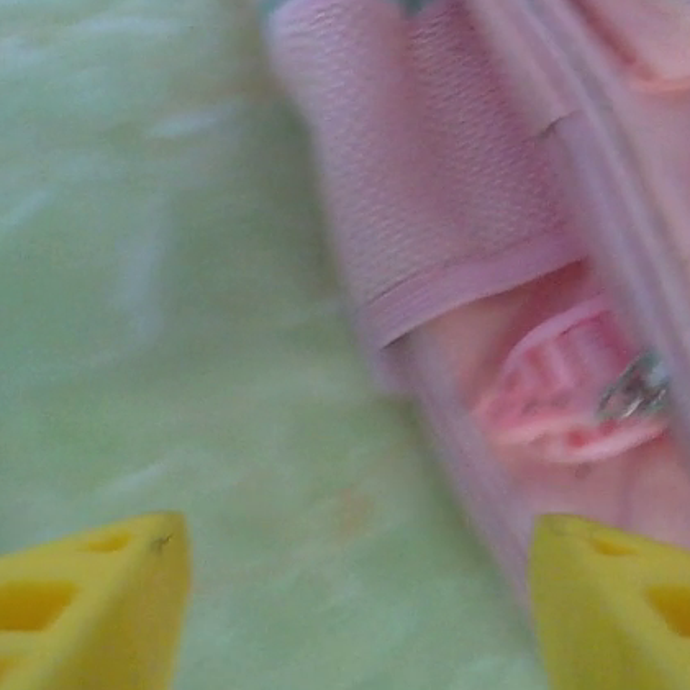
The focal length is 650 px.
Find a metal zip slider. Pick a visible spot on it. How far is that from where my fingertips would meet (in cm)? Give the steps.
Where the fingertips would meet: at (358, 505), depth ~ 9.5 cm
Metal zip slider: at (640, 390), depth ~ 13.4 cm
Forward = object depth - fingertip depth = 13.4 - 9.5 = 3.9 cm
Right of the fingertips ~ 6.0 cm
Down from the fingertips ~ -1.2 cm
Distance = sqrt(forward**2 + right**2 + down**2) = sqrt(3.9**2 + 6.0**2 + (-1.2)**2) = 7.3 cm
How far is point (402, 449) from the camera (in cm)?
18.6
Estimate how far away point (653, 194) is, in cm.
13.4
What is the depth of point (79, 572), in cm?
7.1
